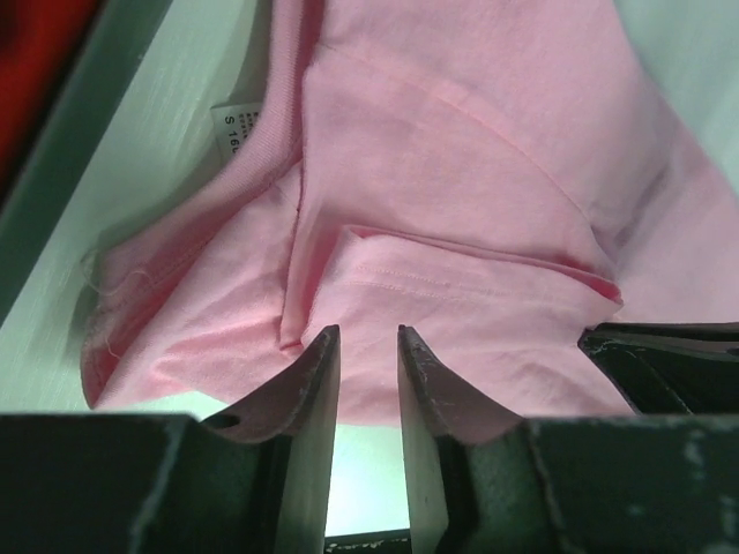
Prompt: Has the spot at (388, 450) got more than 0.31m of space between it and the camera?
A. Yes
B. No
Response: B

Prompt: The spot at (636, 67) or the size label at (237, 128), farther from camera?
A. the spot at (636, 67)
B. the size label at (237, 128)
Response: A

